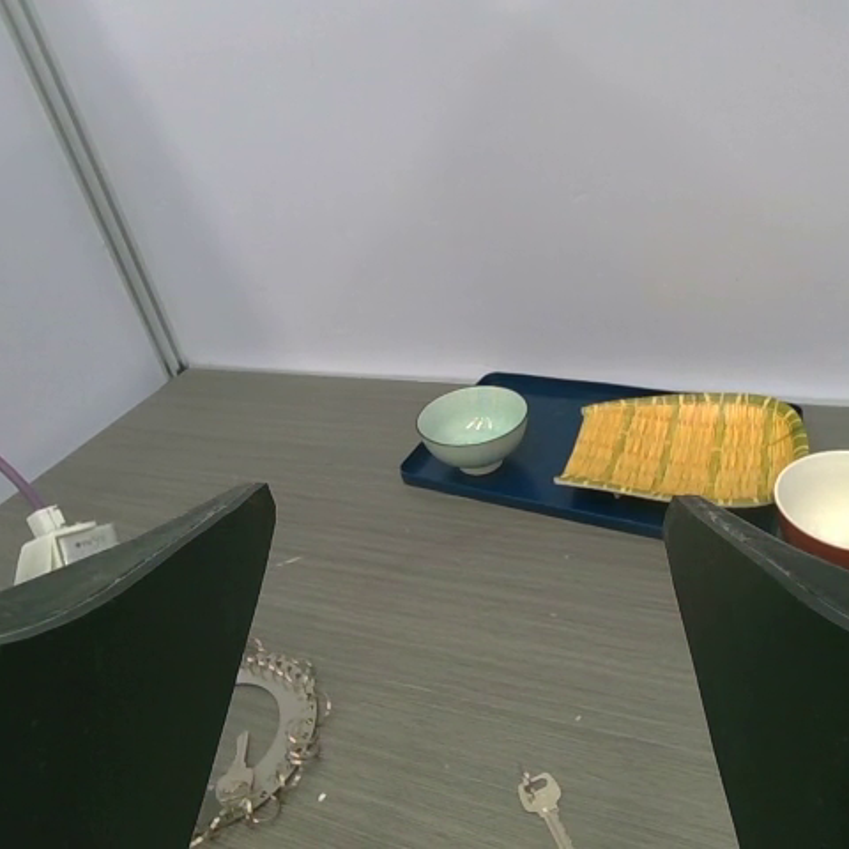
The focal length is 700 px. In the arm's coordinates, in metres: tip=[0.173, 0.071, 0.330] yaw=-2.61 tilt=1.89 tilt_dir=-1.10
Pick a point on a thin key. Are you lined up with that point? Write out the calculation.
Thin key: at (538, 791)
Where the gripper would land if lowered vertically: below the picture
Offset right in the picture ≈ -0.017 m
Offset up in the picture ≈ 0.123 m
Picture right, in the arm's axes = (cos(yaw), sin(yaw)) = (cos(-2.61), sin(-2.61)) = (-0.862, -0.507)
Picture up, in the arm's axes = (-sin(yaw), cos(yaw)) = (0.507, -0.862)
Move = offset right × picture right + offset up × picture up = -0.017 × (-0.862, -0.507) + 0.123 × (0.507, -0.862) = (0.077, -0.097) m
Target = tip + move = (0.173, 0.071) + (0.077, -0.097) = (0.250, -0.026) m
Distance to move = √(0.077² + (-0.097)²) = 0.124 m
Lined up (within 0.02 m)? 0.124 ≥ 0.02, so no
